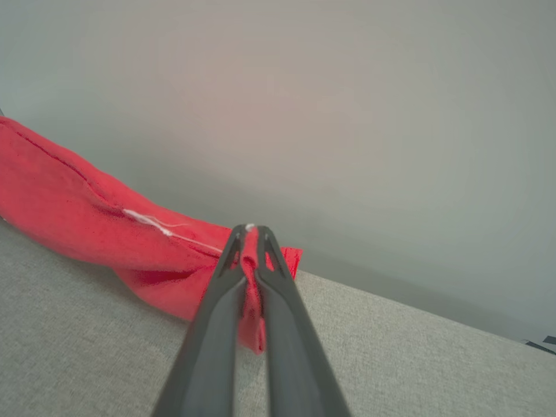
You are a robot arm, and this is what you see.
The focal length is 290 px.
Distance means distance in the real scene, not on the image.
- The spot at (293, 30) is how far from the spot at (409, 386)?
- Close to 12.8 in.
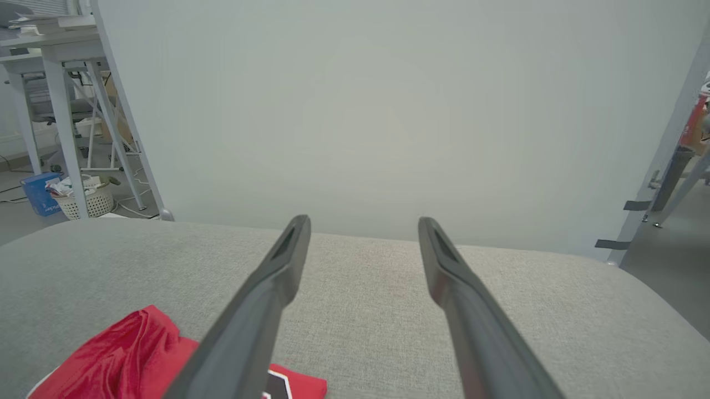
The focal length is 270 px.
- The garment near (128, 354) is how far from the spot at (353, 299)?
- Close to 8.3 in.
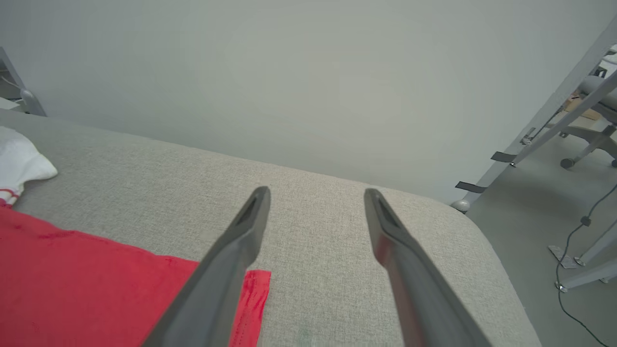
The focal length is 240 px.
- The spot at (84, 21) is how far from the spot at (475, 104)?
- Close to 30.4 in.
